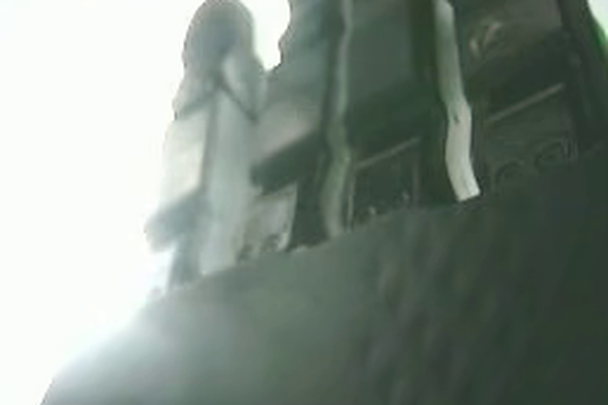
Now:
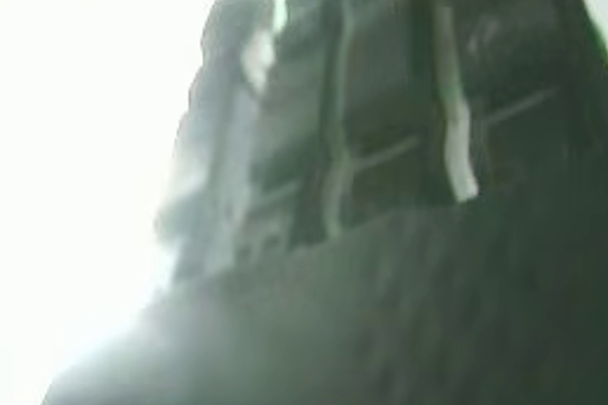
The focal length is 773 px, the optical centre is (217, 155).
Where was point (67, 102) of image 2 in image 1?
[116, 104]
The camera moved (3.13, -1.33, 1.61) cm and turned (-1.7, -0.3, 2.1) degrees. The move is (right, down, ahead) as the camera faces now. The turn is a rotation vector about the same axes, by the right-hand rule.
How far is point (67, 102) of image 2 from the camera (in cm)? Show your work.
Match in image 1: (116, 104)
Lens distortion: small
Without the rotation = (116, 104) rotated by (1.7, 0.3, -2.1) degrees = (118, 85)
Shift in x = 118 − 67 = 51 px
Pixels from centre = 118 − 217 = -99 px
Depth = (focal length × move right − pixels from centre × move ahead) / shift = (773 × 3.13 − (-99) × 1.61) / 51 = (2419.49 − (-159.39)) / 51 = 2578.88 / 51 = 50.6 cm
